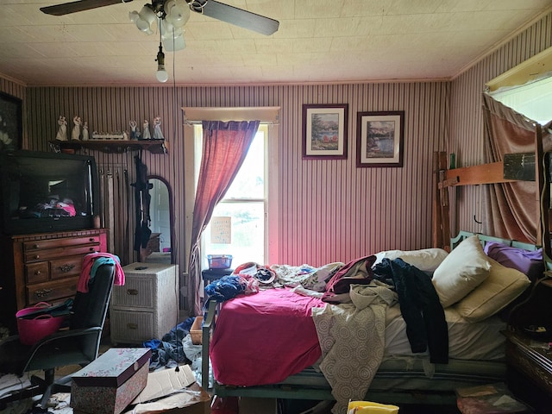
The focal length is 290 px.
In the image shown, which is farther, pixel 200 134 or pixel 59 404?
pixel 200 134

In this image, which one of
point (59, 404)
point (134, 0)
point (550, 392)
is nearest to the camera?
point (550, 392)

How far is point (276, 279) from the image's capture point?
2607 millimetres

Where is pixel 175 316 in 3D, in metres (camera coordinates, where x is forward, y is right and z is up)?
(3.24, -1.11, -1.21)

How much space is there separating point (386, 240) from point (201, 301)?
222cm

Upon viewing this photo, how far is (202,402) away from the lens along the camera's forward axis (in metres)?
1.50

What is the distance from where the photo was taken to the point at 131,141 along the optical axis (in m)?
3.13

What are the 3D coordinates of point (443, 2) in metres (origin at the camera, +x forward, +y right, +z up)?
(1.90, 1.08, 1.32)

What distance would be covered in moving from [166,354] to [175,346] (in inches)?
5.9

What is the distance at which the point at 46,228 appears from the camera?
8.93 ft

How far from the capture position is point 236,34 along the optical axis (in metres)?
2.28

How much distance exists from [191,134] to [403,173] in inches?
95.3

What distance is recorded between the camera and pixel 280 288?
245 cm

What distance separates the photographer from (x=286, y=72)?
3.00m

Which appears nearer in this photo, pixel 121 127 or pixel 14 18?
pixel 14 18

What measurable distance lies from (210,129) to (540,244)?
3.02 metres

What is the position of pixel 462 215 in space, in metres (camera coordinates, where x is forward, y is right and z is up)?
(3.01, 1.91, -0.08)

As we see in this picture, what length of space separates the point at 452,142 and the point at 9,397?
14.3 feet

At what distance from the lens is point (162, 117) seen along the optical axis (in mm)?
3393

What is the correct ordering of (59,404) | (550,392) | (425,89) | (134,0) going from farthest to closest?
(425,89), (59,404), (134,0), (550,392)

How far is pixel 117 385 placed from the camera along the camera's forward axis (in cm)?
155

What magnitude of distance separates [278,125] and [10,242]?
2.68 m

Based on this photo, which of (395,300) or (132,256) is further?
(132,256)
